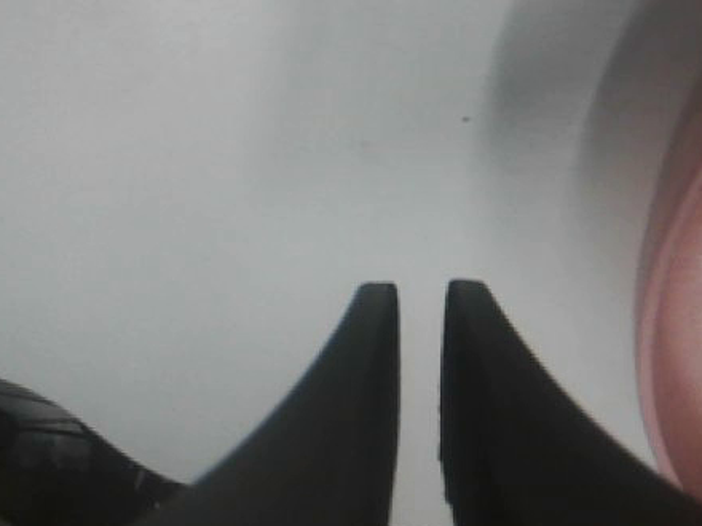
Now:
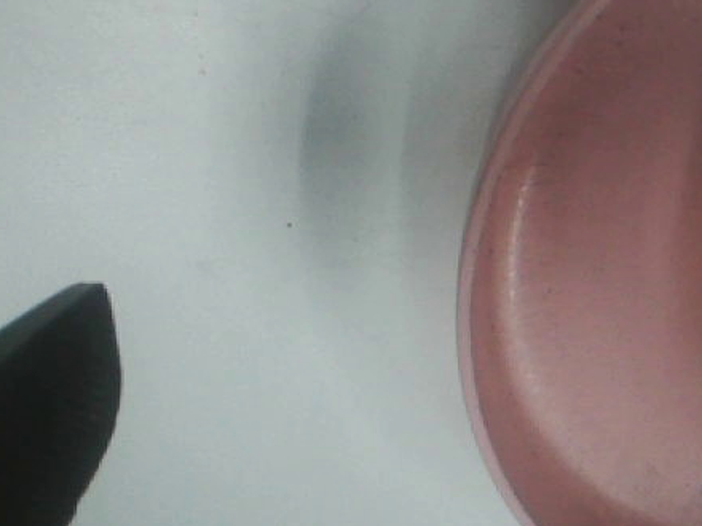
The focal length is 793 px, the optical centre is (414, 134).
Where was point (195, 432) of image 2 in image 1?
hidden
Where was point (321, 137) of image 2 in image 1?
[528, 31]
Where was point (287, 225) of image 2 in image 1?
[470, 120]
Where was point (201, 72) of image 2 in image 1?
out of view
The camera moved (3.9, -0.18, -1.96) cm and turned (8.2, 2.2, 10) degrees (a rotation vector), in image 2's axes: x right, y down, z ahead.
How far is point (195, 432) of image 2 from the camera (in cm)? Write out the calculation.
Match in image 1: hidden, so can't triangulate
Depth ≈ 20.9 cm
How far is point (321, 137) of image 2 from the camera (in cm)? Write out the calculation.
Match in image 1: (528, 31)
Lens distortion: small
Corrected for the turn = (528, 31) rotated by (-8.2, -2.2, -10) degrees = (487, 129)
Shift in x = 487 - 321 = 166 px
Pixels from centre = 487 - 414 = 73 px
Depth = (focal length · move right - pixels from centre · move ahead) / shift = (793 · 3.9 - 73 · (-1.96)) / 166 = (3092.7 - (-143.08)) / 166 = 3235.78 / 166 = 19.5 cm
